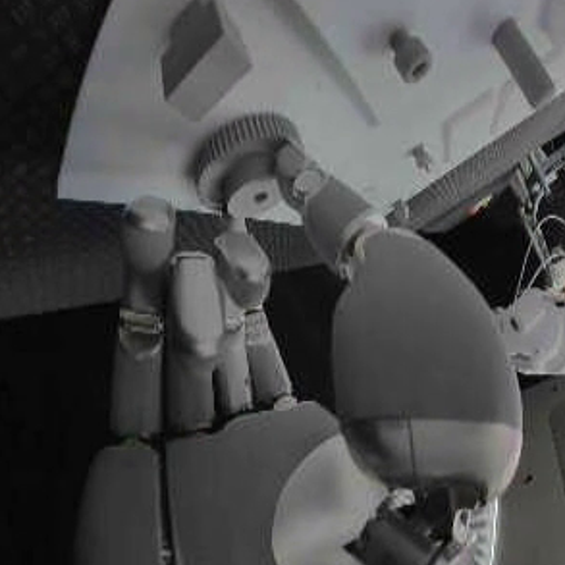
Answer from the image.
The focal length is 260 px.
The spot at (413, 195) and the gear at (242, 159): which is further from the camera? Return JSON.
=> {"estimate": "spot at (413, 195)"}
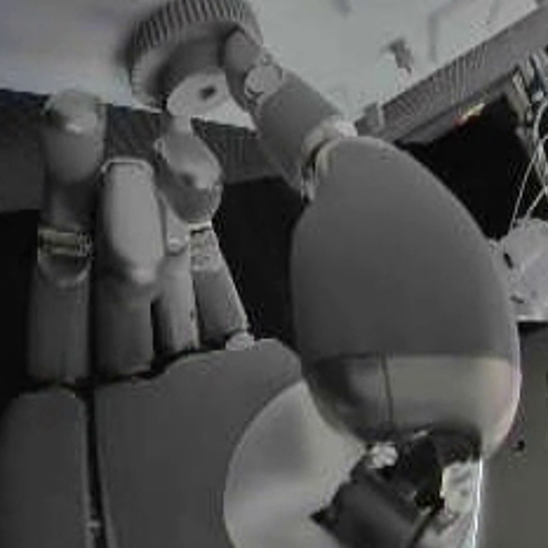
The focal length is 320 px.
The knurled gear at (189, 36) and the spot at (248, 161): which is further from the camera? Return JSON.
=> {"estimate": "spot at (248, 161)"}
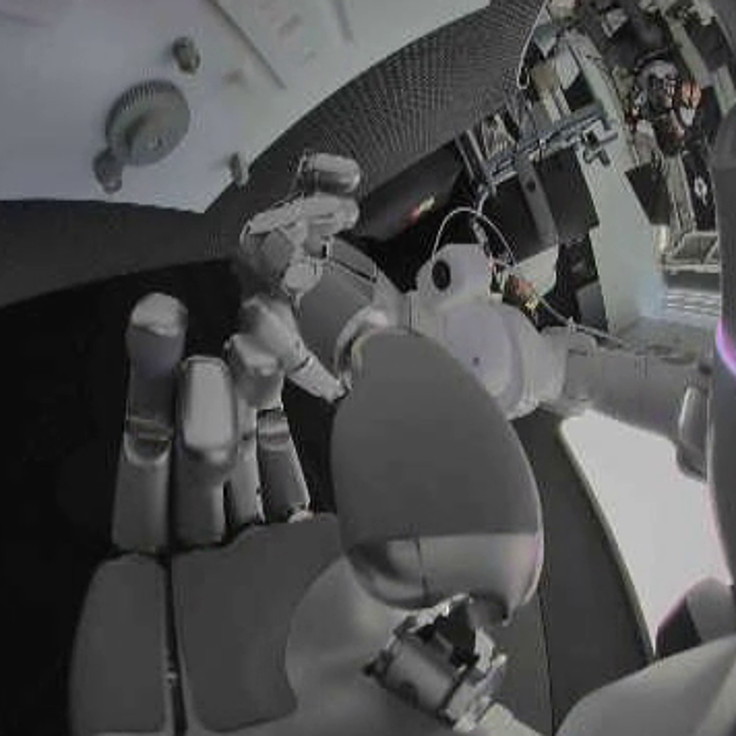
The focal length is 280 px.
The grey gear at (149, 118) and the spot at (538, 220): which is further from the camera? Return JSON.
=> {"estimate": "spot at (538, 220)"}
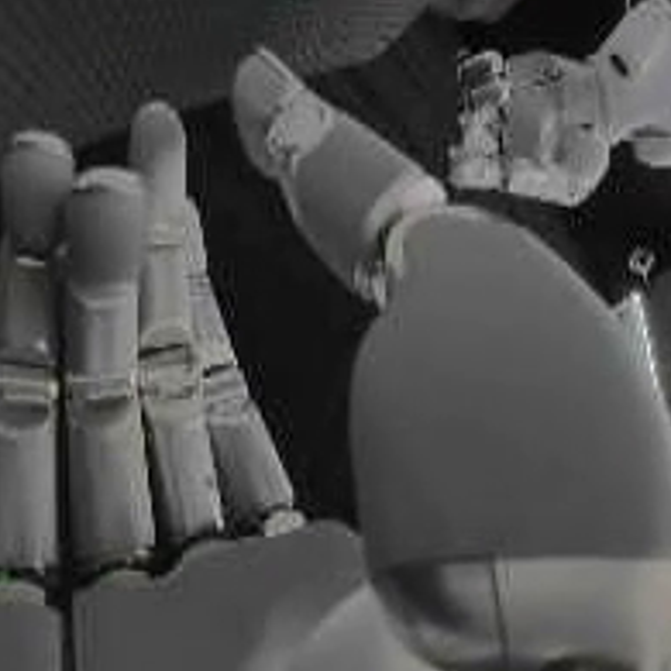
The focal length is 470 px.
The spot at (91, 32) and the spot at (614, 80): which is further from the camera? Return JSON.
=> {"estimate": "spot at (614, 80)"}
